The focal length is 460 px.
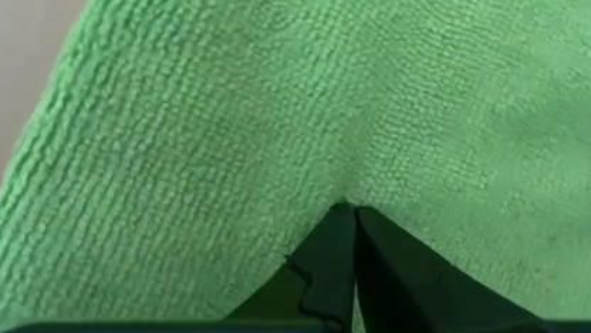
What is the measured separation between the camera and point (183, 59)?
0.290 ft

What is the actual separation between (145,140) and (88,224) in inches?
0.74

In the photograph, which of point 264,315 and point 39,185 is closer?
point 264,315

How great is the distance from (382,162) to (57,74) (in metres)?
0.069

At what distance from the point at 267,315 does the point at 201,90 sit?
0.158 feet

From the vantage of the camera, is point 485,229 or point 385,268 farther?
point 485,229

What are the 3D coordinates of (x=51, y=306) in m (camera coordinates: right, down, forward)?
(-0.046, 0.026, 0.089)

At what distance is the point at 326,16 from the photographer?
95mm

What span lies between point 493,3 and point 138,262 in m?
0.098

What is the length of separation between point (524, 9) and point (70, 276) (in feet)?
0.382

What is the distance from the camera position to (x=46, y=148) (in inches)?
3.30

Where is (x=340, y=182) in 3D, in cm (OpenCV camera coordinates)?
(1.0, 0.4, 10.3)

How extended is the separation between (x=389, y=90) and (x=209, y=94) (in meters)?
0.040

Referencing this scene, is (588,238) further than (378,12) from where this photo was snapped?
Yes

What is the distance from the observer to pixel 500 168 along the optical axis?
0.113 meters

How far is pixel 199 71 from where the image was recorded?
90 millimetres

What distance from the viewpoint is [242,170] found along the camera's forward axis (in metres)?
0.097

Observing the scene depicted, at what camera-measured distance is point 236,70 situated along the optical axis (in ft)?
0.304

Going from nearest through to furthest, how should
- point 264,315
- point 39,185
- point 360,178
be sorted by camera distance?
point 264,315 < point 39,185 < point 360,178

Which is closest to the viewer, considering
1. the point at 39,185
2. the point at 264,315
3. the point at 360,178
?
the point at 264,315

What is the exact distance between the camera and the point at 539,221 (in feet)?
0.387

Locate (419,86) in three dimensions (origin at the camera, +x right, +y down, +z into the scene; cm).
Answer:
(2.9, -1.9, 10.5)

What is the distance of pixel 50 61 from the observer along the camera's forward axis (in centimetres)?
8.5
